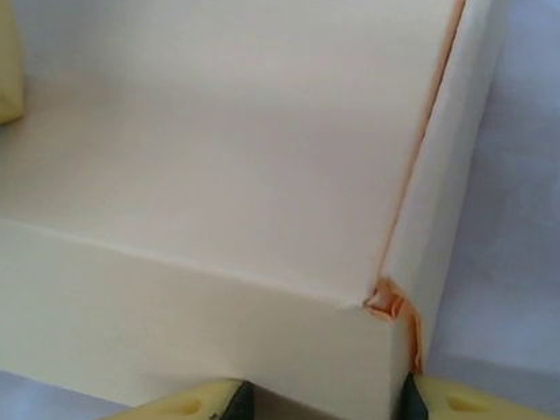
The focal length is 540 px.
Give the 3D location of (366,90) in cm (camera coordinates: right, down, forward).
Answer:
(1.4, -1.9, 8.4)

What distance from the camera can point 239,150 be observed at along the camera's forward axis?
8.2 cm

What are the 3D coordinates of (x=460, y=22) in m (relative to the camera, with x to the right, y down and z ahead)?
(0.031, -0.032, 0.090)

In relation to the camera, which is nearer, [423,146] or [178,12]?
[423,146]

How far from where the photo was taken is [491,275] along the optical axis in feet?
0.347

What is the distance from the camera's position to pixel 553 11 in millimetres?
141

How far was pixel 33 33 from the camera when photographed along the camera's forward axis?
0.109 metres

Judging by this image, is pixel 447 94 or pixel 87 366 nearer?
pixel 447 94

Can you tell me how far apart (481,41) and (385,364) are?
0.060 m

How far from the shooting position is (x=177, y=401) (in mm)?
81

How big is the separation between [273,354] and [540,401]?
0.050 meters

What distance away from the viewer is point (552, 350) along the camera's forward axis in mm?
95

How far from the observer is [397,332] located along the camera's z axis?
0.227ft

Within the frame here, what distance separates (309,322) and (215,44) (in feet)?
0.177

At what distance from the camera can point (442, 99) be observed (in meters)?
0.081

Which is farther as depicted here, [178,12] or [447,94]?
[178,12]

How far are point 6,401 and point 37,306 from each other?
3.6 centimetres

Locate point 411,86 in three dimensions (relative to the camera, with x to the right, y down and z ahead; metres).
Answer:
(0.021, -0.019, 0.082)

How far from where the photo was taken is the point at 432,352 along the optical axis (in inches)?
3.96

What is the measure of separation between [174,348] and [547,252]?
0.246 feet
